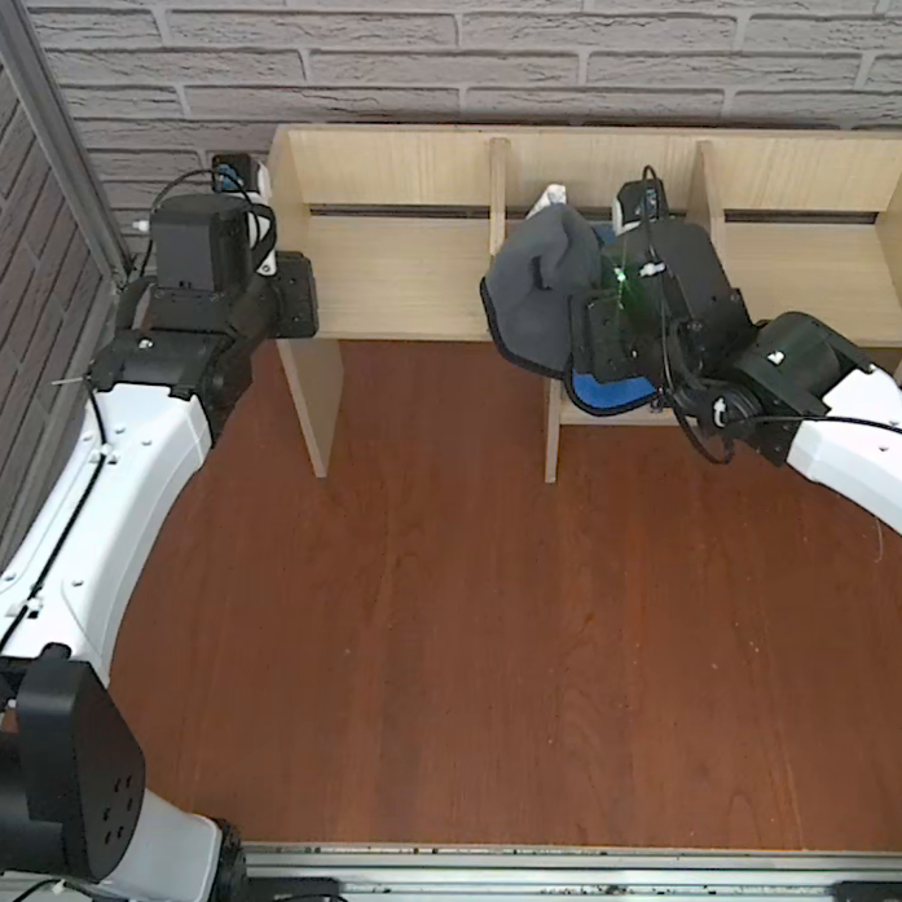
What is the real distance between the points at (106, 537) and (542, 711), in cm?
51.2
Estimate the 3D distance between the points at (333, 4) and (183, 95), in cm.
21.9
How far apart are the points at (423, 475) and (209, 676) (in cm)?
29.3
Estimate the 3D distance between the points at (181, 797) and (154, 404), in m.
0.46
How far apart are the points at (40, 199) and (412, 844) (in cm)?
80.9
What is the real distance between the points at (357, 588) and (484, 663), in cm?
15.1
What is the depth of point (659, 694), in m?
0.89
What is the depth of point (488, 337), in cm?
79.8
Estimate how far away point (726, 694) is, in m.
0.89
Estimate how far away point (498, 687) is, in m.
0.89
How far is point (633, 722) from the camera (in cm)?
86.5
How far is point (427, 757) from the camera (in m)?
0.84
